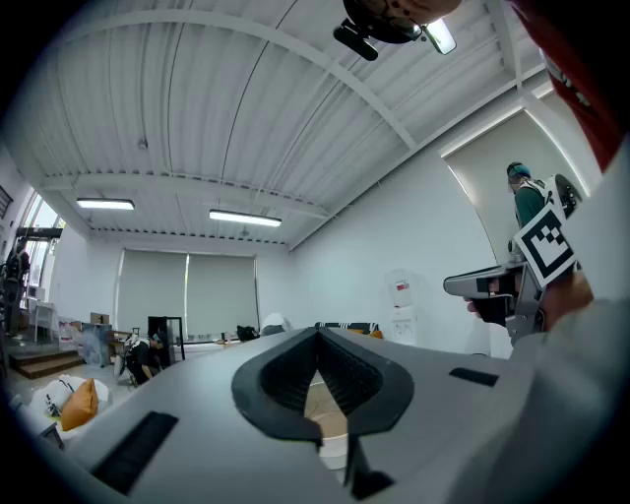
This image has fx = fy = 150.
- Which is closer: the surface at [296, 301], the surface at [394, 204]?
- the surface at [394, 204]
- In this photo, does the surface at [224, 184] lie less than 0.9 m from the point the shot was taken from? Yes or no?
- no
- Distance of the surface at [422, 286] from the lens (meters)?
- 1.5 m
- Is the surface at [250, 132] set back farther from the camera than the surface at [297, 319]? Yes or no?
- no
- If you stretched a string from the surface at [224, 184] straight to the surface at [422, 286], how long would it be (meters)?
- 2.9 m
